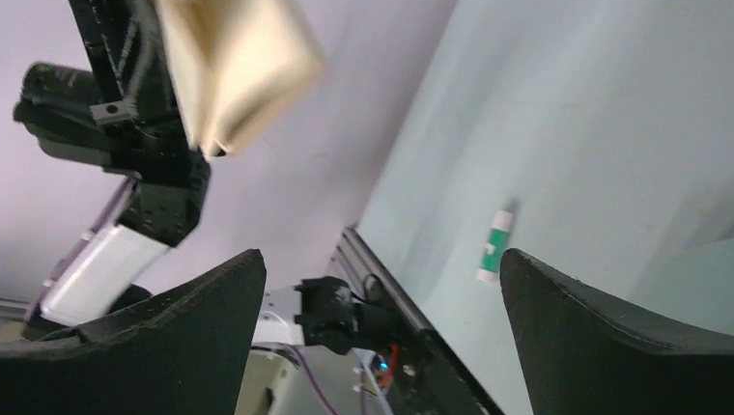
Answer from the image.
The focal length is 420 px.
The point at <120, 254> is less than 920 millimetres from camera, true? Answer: yes
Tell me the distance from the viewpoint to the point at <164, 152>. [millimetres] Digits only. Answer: 355
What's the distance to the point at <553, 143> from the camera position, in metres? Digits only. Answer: 0.448
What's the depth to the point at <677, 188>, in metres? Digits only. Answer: 0.319
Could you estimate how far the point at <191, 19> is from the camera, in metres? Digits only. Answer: 0.185
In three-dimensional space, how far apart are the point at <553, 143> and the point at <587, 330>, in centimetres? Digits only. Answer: 40.8
